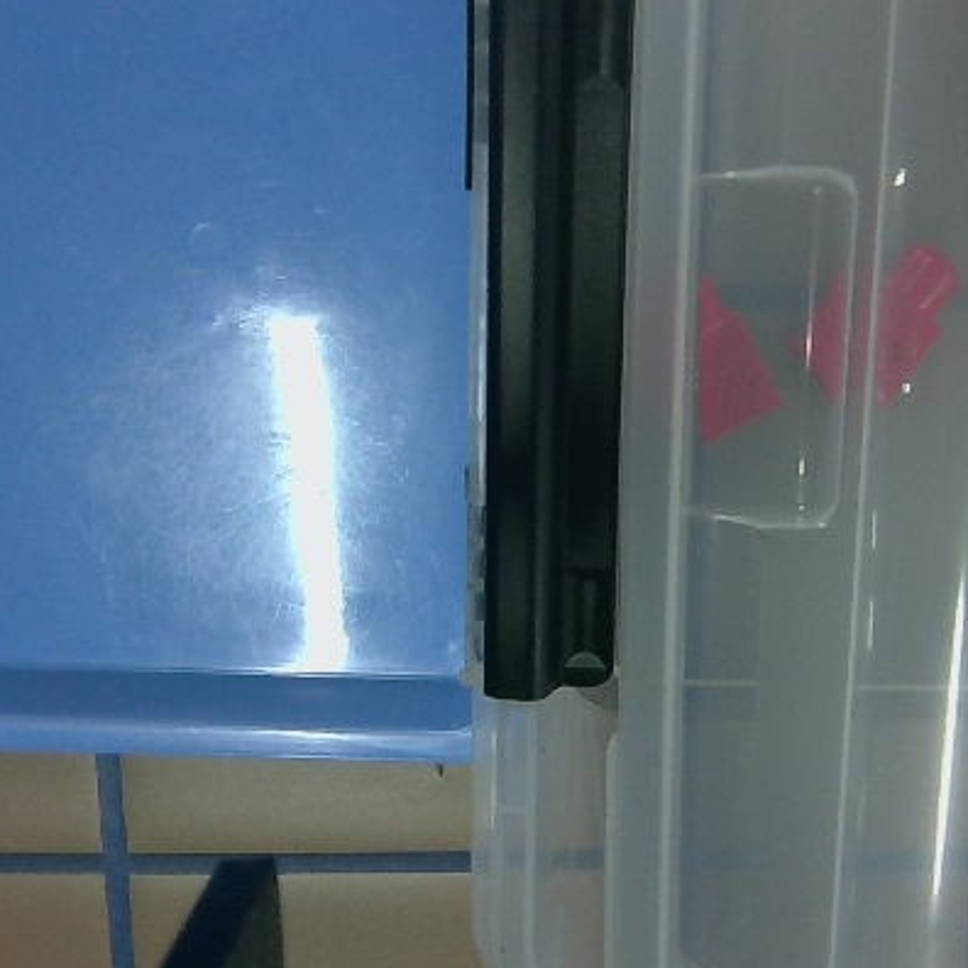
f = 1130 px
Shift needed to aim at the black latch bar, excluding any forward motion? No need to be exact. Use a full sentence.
The lateral and vertical move bringing the gripper in line with the black latch bar is 0.01 metres left and 0.08 metres up.
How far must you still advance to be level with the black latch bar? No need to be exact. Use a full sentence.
The fingertips would draw level with the black latch bar after a forward move of 0.12 metres.
